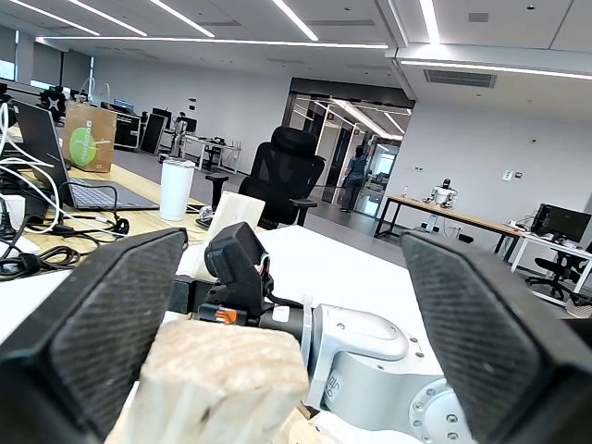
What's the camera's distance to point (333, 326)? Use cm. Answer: 17.7
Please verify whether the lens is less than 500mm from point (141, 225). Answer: No.
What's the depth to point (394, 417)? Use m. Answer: 0.155
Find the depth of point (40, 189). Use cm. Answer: 58.4
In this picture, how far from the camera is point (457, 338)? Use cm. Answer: 6.4
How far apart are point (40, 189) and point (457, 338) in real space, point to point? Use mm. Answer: 777
